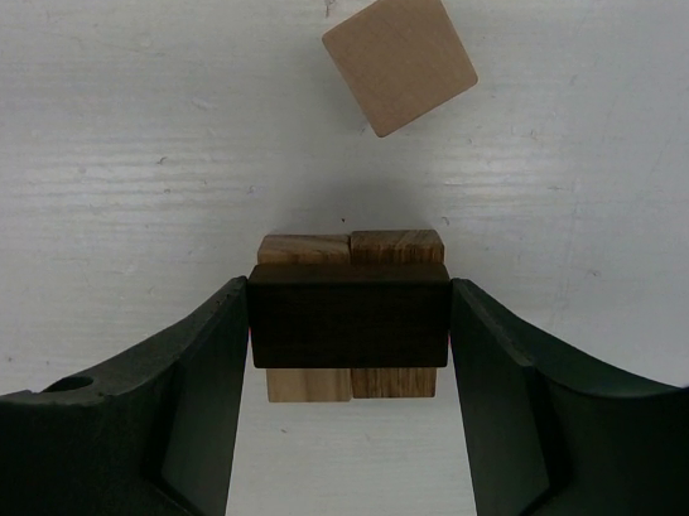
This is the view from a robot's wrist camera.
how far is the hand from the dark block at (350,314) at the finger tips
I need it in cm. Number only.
1.1
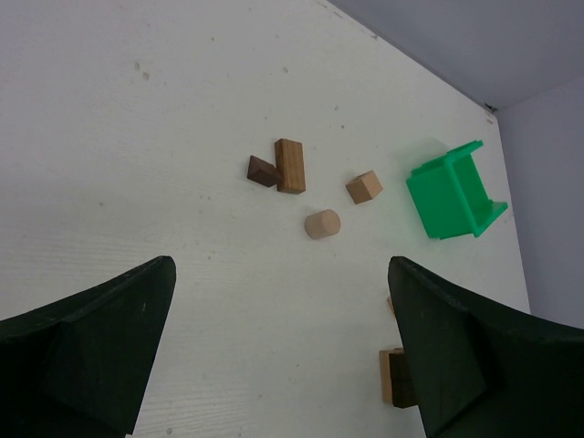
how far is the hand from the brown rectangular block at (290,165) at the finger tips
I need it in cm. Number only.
26.3
